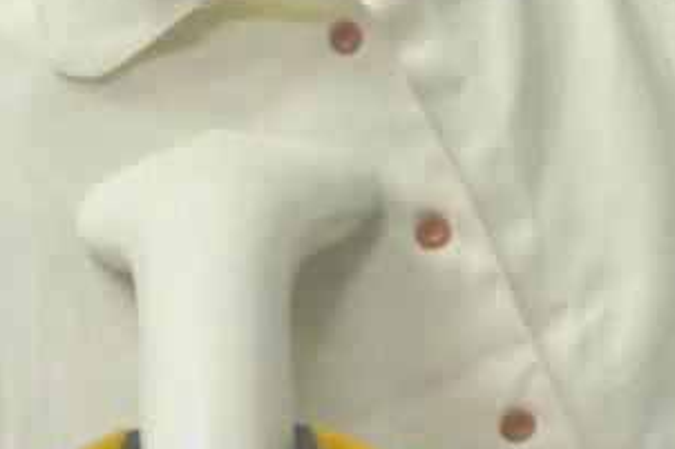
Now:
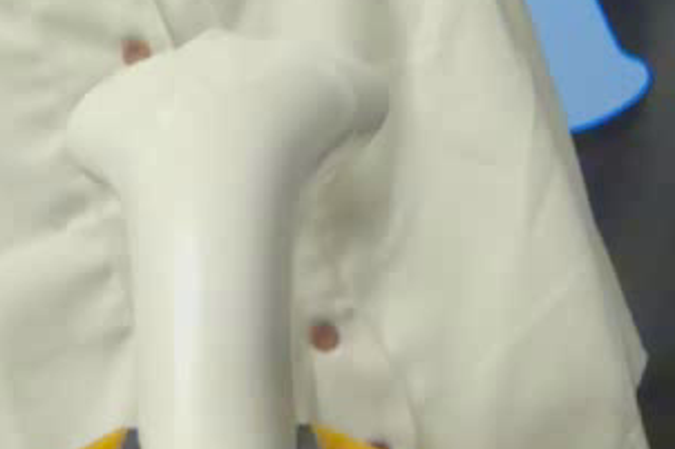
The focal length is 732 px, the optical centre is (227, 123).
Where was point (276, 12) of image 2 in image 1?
[578, 174]
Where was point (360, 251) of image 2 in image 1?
[666, 441]
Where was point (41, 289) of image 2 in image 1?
out of view
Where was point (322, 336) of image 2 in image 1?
out of view
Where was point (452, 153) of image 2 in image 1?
out of view
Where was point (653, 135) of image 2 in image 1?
out of view
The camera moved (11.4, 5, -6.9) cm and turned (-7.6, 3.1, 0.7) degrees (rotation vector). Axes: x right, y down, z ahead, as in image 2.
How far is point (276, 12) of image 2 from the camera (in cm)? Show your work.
Match in image 1: (578, 174)
Lens distortion: too large to triangulate
Depth ≈ 37.5 cm
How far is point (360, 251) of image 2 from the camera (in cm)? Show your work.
Match in image 1: (666, 441)
Lens distortion: too large to triangulate
Depth ≈ 34.6 cm
